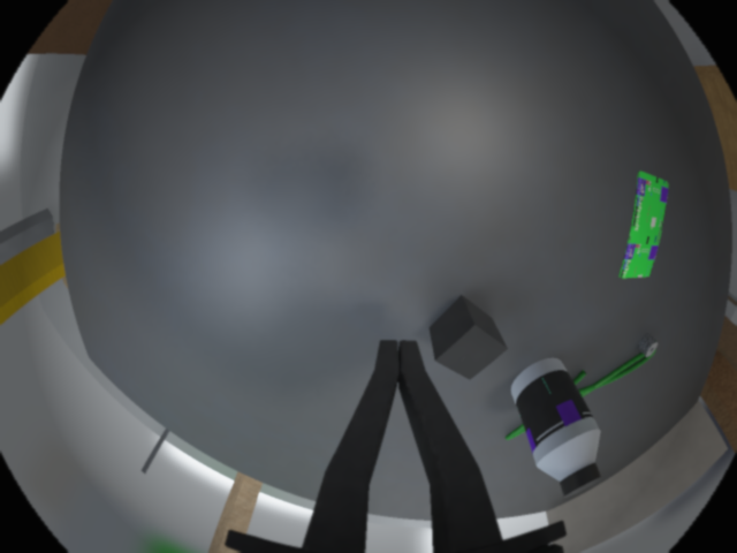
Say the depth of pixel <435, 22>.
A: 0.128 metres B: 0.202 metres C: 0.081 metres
C
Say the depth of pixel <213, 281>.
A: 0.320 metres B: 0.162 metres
B
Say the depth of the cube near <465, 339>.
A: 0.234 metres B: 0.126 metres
B
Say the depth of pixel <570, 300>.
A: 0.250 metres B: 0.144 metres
B
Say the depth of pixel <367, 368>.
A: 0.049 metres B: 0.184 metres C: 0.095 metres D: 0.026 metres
B
